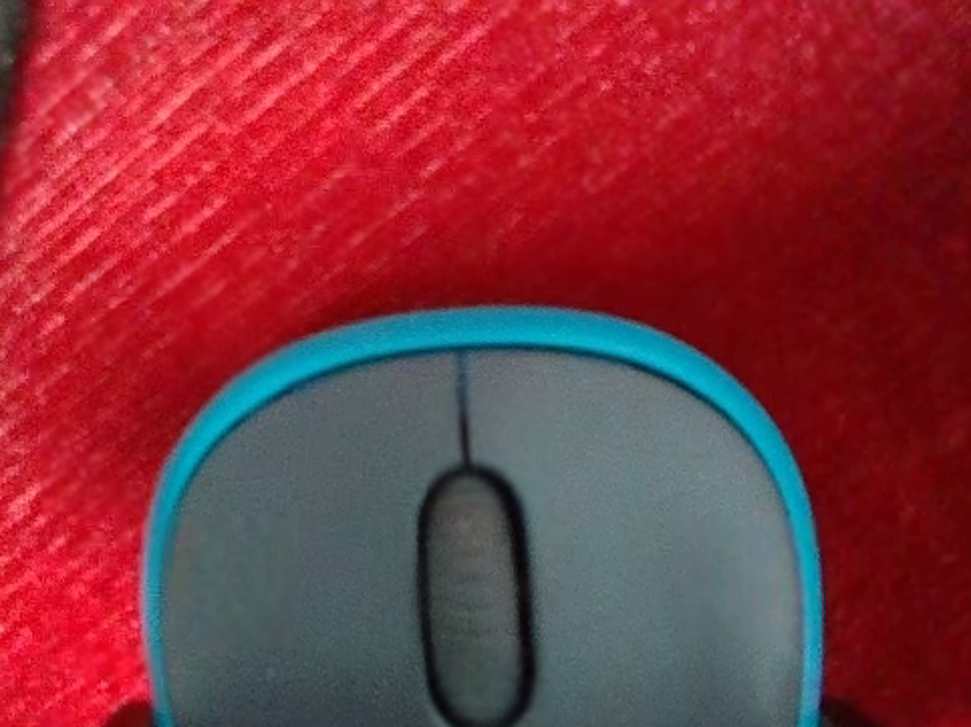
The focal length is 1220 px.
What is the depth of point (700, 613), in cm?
9.6
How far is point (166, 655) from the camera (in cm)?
10.0
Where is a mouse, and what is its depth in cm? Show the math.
Location: (482, 564)
Endpoints: (146, 636), (820, 636)
Span in the image = 820 - 146 = 674 px
True span ~ 5.5 cm
Distance from the camera = focal length * true span / span in the image = 1220 * 5.5 / 674 = 10.0 cm
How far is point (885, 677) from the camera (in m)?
0.131
